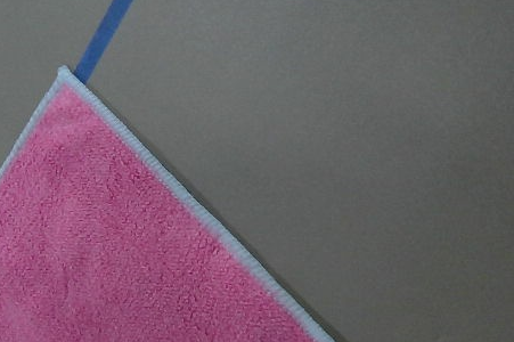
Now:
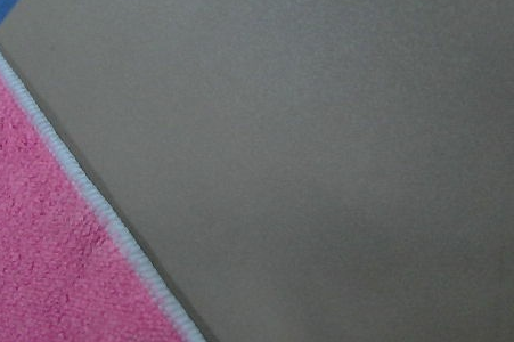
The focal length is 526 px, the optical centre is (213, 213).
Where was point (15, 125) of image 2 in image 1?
[126, 162]
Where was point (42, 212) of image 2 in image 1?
[162, 231]
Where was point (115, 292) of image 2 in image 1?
[236, 290]
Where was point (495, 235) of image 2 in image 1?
out of view
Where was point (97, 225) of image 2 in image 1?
[211, 238]
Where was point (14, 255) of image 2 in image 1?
[144, 268]
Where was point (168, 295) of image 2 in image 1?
[279, 289]
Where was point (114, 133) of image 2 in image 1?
[212, 161]
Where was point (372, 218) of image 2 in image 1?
[441, 214]
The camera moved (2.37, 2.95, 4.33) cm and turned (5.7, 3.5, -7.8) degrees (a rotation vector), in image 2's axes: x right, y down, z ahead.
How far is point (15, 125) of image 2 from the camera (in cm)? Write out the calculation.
Match in image 1: (126, 162)
Lens distortion: small
Corrected for the turn = (126, 162) rotated by (-5.7, -3.5, 7.8) degrees = (98, 200)
Shift in x = 98 - 15 = 83 px
Pixels from centre = 98 - 213 = -115 px
Depth = (focal length * move right - pixels from centre * move ahead) / shift = (526 * 2.37 - (-115) * 4.33) / 83 = (1246.62 - (-497.95)) / 83 = 1744.57 / 83 = 21.0 cm
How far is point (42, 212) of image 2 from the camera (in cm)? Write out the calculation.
Match in image 1: (162, 231)
Lens distortion: small
Corrected for the turn = (162, 231) rotated by (-5.7, -3.5, 7.8) degrees = (123, 275)
Shift in x = 123 - 42 = 81 px
Pixels from centre = 123 - 213 = -90 px
Depth = (focal length * move right - pixels from centre * move ahead) / shift = (526 * 2.37 - (-90) * 4.33) / 81 = (1246.62 - (-389.7)) / 81 = 1636.32 / 81 = 20.2 cm
